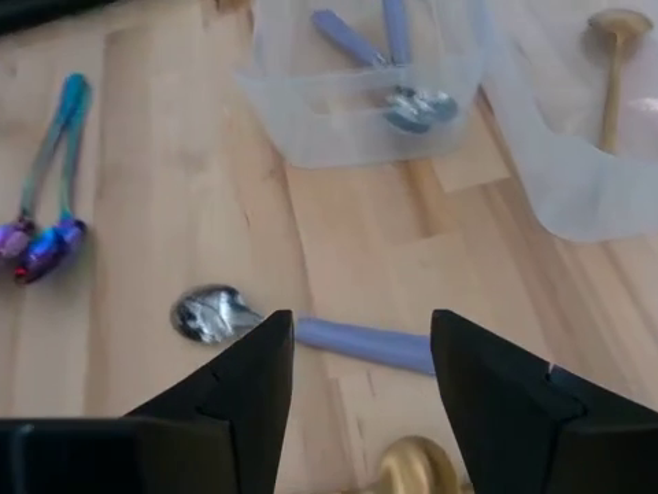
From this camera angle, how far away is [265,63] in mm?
360

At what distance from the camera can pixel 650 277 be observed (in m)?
0.235

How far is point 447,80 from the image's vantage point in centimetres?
30.1

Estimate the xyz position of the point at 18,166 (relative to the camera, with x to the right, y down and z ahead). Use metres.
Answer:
(-0.247, -0.064, 0.348)

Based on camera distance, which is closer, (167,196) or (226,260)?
(226,260)

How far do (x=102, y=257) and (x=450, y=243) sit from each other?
22.6 cm

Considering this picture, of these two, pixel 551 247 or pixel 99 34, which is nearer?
pixel 551 247

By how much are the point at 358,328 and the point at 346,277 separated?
0.034 meters

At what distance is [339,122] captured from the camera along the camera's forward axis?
0.268 metres

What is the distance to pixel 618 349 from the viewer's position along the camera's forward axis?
0.726 ft

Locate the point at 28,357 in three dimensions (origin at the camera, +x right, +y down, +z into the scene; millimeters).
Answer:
(-184, 68, 268)

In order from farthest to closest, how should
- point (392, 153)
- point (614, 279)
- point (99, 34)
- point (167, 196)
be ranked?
point (99, 34) > point (167, 196) > point (392, 153) > point (614, 279)

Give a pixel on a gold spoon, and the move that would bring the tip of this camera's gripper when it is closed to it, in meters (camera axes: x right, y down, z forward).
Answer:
[616,55], offset (0.188, -0.151, 0.196)

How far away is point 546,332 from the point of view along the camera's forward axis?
23.0 centimetres

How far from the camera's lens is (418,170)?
0.289 m

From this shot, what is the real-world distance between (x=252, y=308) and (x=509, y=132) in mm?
200

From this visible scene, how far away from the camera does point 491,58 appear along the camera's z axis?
0.324 meters

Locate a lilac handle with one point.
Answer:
(302, 330)

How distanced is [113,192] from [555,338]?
0.301 m
